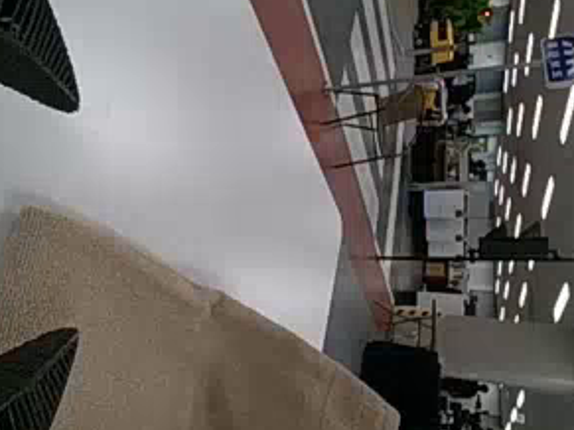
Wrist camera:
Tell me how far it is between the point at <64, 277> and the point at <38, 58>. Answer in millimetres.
145

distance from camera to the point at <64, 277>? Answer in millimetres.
242

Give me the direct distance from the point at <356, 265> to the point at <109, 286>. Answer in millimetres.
4407

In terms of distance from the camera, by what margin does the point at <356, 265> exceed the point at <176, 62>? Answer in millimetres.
4207

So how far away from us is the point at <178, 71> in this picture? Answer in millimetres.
374

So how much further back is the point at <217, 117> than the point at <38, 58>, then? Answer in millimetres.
297

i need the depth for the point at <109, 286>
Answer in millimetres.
275

